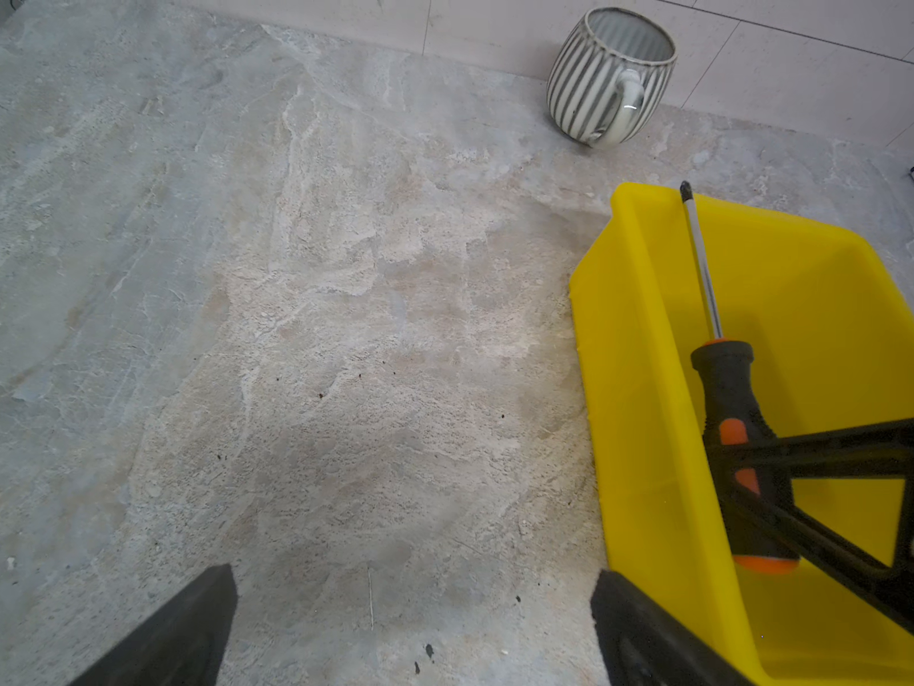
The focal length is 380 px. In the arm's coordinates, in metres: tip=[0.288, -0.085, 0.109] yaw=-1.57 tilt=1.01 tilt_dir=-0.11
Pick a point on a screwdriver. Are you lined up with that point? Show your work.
Screwdriver: at (728, 392)
Where the gripper would land if it went straight down: (389, 574)
Error right in the picture ≈ 0.167 m
Error up in the picture ≈ 0.076 m
Picture right, in the arm's axes = (cos(yaw), sin(yaw)) = (cos(-1.57), sin(-1.57)) = (0.001, -1.000)
Picture up, in the arm's axes = (-sin(yaw), cos(yaw)) = (1.000, 0.001)
Move = error right × picture right + error up × picture up = 0.167 × (0.001, -1.000) + 0.076 × (1.000, 0.001) = (0.076, -0.167) m
Target = tip + move = (0.288, -0.085) + (0.076, -0.167) = (0.364, -0.252) m
Length of the move = √(0.076² + (-0.167)²) = 0.183 m
Lined up (within 0.02 m)? 0.183 ≥ 0.02, so no
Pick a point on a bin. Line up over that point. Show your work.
Bin: at (639, 356)
Where the gripper would land if it went straight down: (389, 574)
Error right in the picture ≈ 0.113 m
Error up in the picture ≈ 0.086 m
Picture right, in the arm's axes = (cos(yaw), sin(yaw)) = (cos(-1.57), sin(-1.57)) = (0.001, -1.000)
Picture up, in the arm's axes = (-sin(yaw), cos(yaw)) = (1.000, 0.001)
Move = error right × picture right + error up × picture up = 0.113 × (0.001, -1.000) + 0.086 × (1.000, 0.001) = (0.086, -0.113) m
Target = tip + move = (0.288, -0.085) + (0.086, -0.113) = (0.374, -0.198) m
Length of the move = √(0.086² + (-0.113)²) = 0.142 m
Lined up to begin with (within 0.02 m)? 0.142 ≥ 0.02, so no
